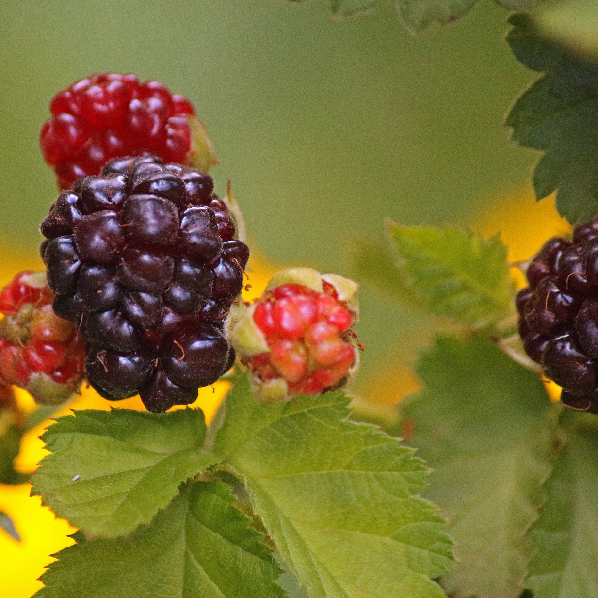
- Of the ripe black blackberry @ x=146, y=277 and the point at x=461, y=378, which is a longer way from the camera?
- The point at x=461, y=378.
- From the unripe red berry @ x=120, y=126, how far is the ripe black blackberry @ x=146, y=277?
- 2.6 centimetres.
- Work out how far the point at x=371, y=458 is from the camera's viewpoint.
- 12.1 centimetres.
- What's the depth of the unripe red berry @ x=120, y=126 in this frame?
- 13.0 centimetres.
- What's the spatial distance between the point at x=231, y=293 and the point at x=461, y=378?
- 4.4 centimetres.
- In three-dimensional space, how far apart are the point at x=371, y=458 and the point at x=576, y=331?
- 2.3 centimetres.
